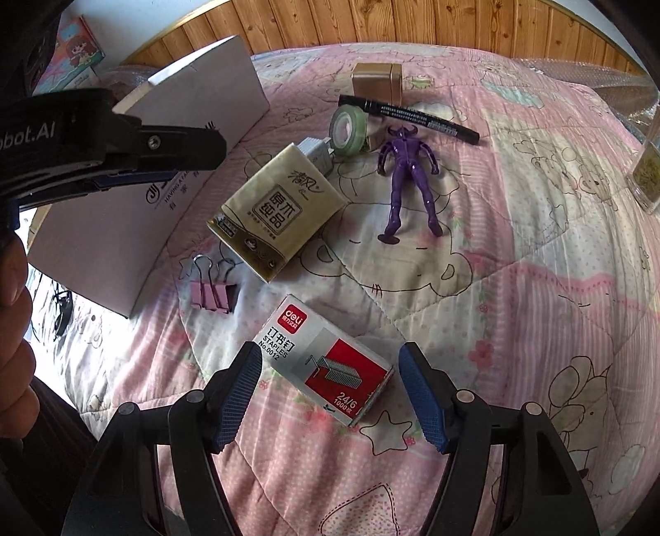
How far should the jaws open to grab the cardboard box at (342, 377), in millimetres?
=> Roughly 37 millimetres.
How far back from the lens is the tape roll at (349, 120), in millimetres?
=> The tape roll at (349, 120) sits about 179 millimetres away.
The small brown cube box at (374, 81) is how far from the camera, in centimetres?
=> About 20.2 centimetres.
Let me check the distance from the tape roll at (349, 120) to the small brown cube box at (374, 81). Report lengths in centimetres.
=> Close to 8.5 centimetres.
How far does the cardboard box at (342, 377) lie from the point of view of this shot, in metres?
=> Depth: 0.116 metres.
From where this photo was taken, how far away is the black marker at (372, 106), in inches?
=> I'd say 7.1 inches.
